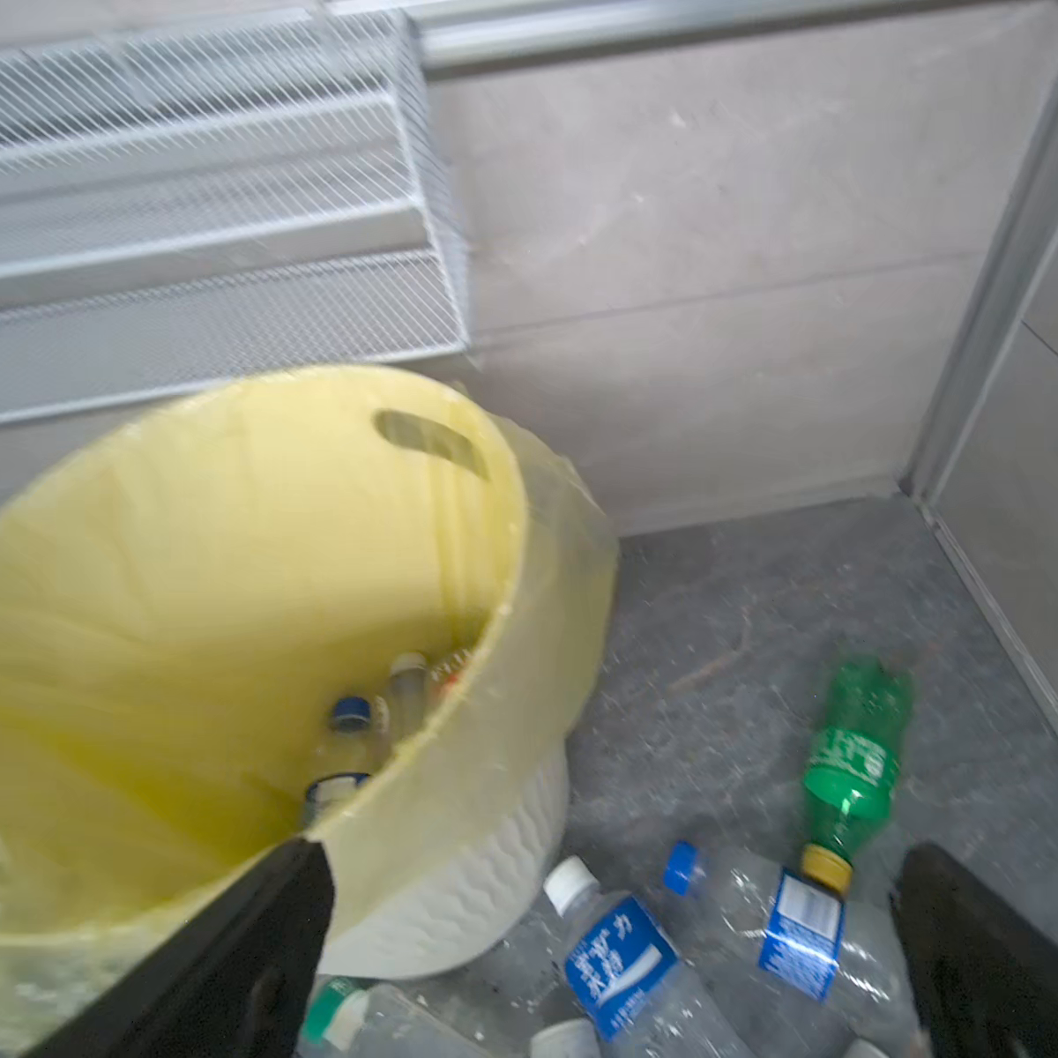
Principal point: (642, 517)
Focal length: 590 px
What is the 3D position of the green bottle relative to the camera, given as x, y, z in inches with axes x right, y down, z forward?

(7.6, 4.7, 17.5)

